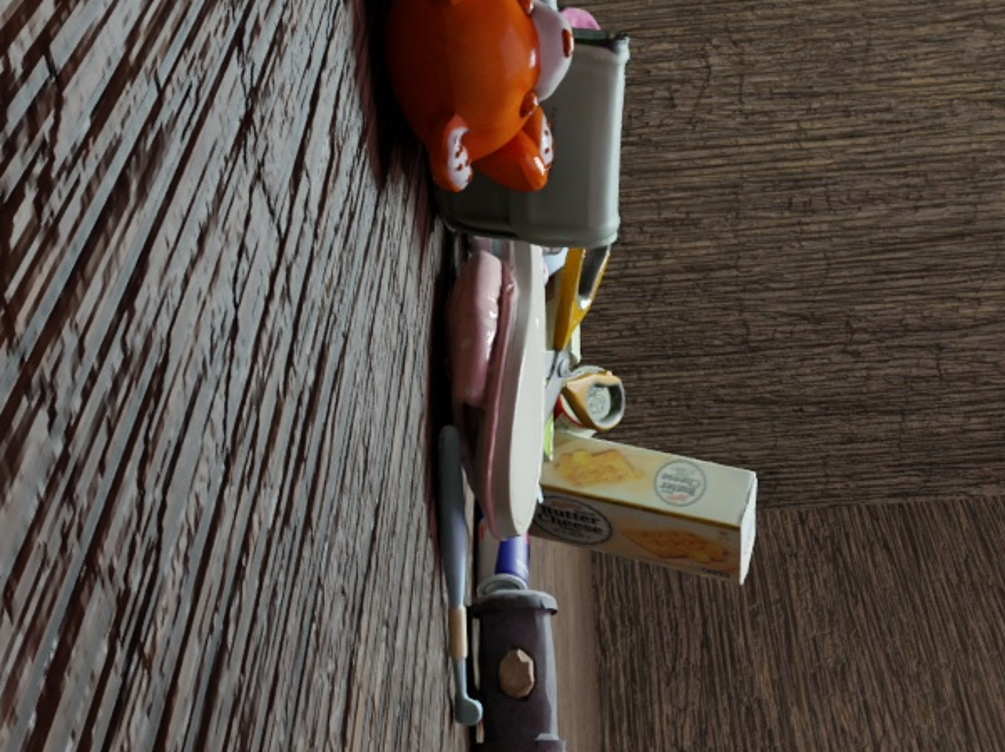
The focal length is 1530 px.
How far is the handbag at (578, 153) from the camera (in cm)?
88.5
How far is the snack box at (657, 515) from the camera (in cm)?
134.7
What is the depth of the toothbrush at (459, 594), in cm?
80.3
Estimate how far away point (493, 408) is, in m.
0.882
